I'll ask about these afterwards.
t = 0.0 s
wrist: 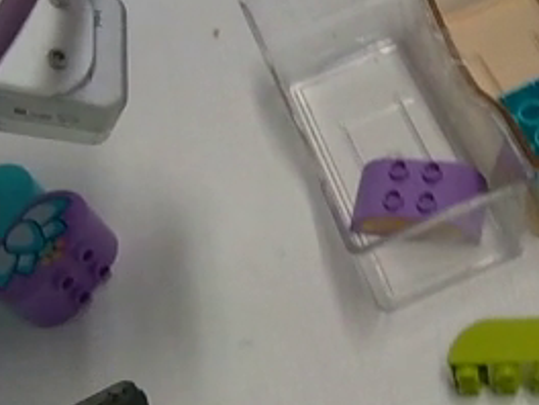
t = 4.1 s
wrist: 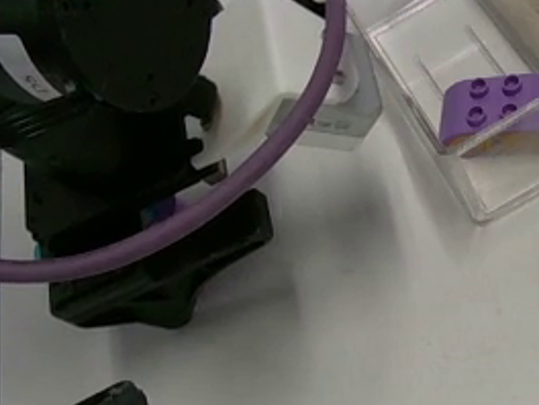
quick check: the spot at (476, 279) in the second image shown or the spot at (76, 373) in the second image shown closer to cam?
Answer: The spot at (476, 279) in the second image shown.
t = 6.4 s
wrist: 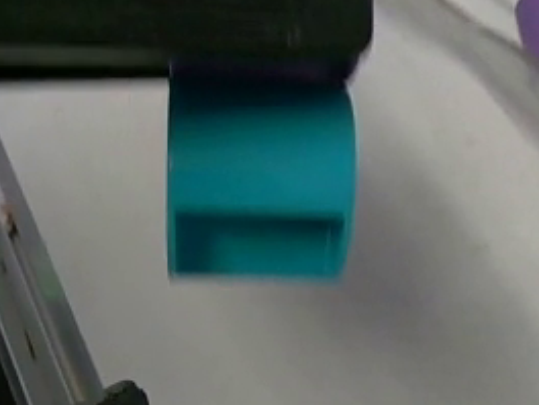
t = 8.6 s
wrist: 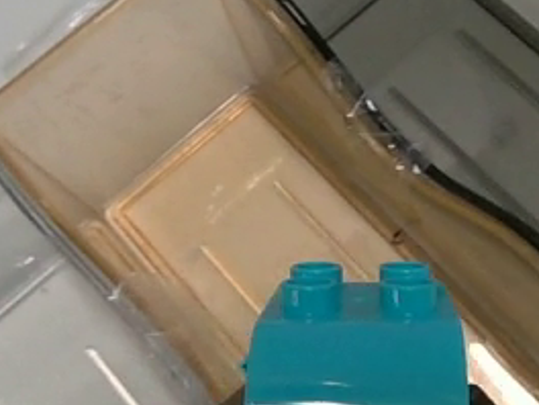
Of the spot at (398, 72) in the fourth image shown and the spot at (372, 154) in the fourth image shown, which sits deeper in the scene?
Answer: The spot at (398, 72) in the fourth image shown.
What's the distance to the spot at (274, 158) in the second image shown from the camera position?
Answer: 26.3 centimetres.
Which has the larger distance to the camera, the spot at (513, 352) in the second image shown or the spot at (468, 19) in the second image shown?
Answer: The spot at (468, 19) in the second image shown.
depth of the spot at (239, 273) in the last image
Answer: 26.5 centimetres.
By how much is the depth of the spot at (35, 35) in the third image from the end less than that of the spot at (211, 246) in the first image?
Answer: 19.1 centimetres.
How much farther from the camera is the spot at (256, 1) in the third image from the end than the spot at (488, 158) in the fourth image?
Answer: 4.0 centimetres.
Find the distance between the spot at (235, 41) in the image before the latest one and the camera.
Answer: 12.2 centimetres.
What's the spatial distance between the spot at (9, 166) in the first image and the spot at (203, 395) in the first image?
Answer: 16.1 centimetres.
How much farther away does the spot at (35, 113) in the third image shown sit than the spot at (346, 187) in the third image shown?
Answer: 37.8 centimetres.
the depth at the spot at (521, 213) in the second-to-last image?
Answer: 32.4 centimetres.
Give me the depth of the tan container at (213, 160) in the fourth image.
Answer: 28.4 centimetres.
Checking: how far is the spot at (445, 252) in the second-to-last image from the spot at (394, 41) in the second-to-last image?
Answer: 10.7 centimetres.
